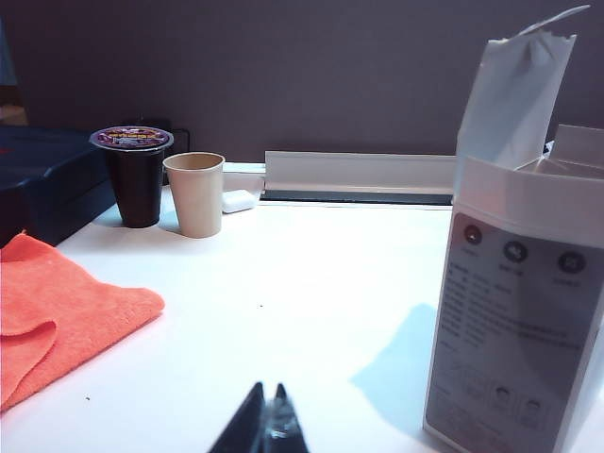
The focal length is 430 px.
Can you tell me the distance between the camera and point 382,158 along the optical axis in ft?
2.364

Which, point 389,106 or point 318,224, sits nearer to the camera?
point 318,224

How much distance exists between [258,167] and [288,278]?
366 mm

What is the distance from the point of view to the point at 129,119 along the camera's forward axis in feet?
2.324

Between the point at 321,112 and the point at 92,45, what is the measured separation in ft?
1.250

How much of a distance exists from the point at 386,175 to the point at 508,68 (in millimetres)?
523

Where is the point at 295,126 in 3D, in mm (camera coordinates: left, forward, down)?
(25, 736, -174)

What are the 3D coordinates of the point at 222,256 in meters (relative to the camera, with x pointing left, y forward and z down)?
(0.103, 0.502, 0.033)

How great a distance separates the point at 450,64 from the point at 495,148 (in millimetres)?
507

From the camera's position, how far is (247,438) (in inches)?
3.09

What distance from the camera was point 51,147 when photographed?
1.901ft

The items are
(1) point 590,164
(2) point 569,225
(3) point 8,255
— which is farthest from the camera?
(3) point 8,255

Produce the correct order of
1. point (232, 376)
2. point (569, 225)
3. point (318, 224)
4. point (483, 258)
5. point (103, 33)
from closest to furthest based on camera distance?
1. point (569, 225)
2. point (483, 258)
3. point (232, 376)
4. point (318, 224)
5. point (103, 33)

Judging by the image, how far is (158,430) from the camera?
28.6cm

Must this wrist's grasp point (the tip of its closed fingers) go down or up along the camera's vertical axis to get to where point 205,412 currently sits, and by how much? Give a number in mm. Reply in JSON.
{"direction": "down", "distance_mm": 91}

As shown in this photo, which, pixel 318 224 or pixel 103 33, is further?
pixel 103 33

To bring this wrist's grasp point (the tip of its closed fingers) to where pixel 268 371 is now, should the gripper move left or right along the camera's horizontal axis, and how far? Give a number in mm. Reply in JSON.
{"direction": "left", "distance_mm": 23}

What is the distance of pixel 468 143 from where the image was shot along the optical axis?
0.738 feet

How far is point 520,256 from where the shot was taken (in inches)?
8.09

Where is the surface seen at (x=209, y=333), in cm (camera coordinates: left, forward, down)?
(8.8, 37.6, 9.3)

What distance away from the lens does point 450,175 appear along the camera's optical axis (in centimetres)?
72.7

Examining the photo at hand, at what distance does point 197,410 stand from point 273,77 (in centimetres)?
54.8

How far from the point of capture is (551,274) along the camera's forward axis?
0.657 ft

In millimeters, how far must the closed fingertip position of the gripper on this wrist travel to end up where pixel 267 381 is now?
246

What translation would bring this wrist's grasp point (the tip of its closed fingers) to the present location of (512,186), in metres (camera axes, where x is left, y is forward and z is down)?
(-0.102, 0.102, -0.057)

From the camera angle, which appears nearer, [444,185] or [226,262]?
[226,262]

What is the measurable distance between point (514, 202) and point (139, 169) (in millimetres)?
438
